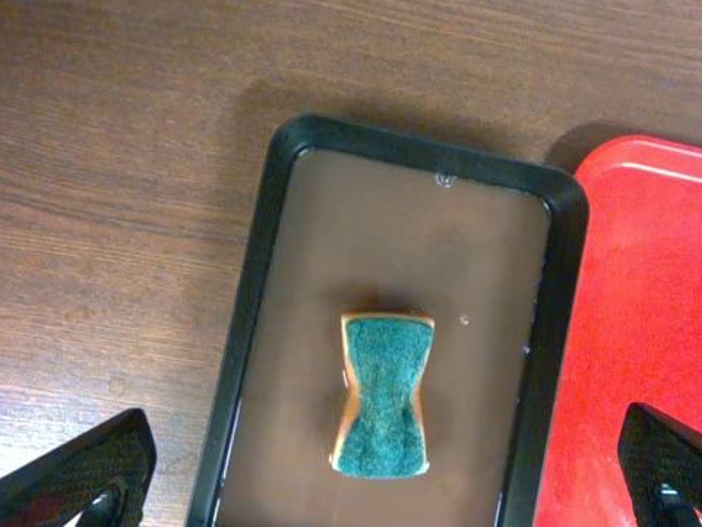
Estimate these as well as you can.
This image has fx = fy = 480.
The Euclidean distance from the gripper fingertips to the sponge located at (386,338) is 177 millimetres.
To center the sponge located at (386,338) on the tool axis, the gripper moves 1 millimetre to the left and 85 millimetres down.
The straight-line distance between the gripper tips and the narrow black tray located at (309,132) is 225 millimetres.
